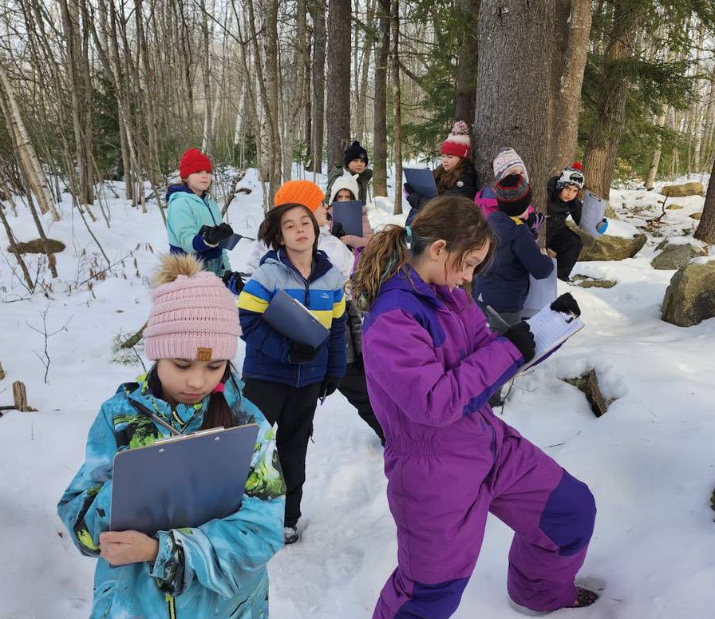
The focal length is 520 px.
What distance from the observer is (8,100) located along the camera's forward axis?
820cm

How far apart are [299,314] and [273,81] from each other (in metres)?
6.84

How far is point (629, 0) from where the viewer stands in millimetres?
7273

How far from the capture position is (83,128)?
12389 millimetres

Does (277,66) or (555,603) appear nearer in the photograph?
(555,603)

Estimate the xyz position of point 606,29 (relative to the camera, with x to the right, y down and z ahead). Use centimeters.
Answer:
(468, -524, 965)

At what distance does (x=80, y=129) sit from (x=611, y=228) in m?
10.8

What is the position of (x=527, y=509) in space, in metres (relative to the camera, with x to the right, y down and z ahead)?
(0.64, 0.75, 1.94)

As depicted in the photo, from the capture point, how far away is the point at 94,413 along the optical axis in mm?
3990

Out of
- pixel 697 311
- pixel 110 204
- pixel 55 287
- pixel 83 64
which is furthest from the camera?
pixel 110 204

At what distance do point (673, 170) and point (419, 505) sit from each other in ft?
99.5

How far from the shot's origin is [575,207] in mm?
4799

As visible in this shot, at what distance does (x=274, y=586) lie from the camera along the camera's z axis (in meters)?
2.67

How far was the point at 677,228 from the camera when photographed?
1293 cm

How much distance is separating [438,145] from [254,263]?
28.8 feet

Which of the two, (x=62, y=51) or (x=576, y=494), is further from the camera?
(x=62, y=51)

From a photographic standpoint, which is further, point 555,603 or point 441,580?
point 555,603

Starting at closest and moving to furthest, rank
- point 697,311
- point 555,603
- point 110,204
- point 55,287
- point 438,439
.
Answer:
point 438,439 → point 555,603 → point 697,311 → point 55,287 → point 110,204

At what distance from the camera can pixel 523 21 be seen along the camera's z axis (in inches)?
148

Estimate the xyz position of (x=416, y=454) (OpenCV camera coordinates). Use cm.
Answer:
(20, 50, 179)

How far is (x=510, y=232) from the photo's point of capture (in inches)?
133

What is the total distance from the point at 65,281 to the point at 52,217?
3.49 m

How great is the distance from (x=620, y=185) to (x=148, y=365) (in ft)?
69.4
